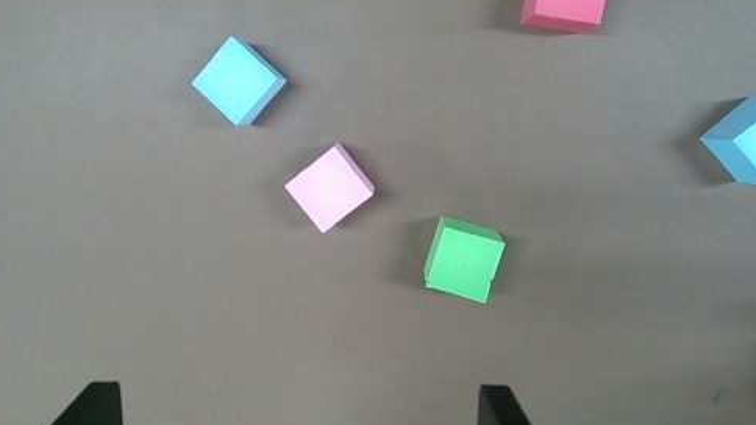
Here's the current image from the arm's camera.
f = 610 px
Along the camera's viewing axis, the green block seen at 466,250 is 57.5 cm out.
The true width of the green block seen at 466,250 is 6.5 cm.
